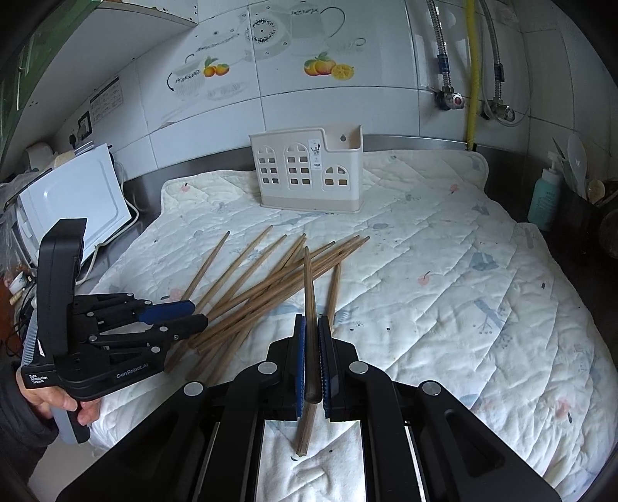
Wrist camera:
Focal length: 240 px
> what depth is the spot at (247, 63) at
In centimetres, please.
Roughly 35.9 cm
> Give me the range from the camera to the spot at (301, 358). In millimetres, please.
Roughly 83 mm
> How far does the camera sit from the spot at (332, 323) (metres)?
Roughly 0.207 m
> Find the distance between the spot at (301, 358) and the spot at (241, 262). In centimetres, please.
Roughly 23.8 cm
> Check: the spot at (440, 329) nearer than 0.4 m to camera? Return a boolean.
True
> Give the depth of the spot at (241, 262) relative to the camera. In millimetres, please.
Roughly 303 mm
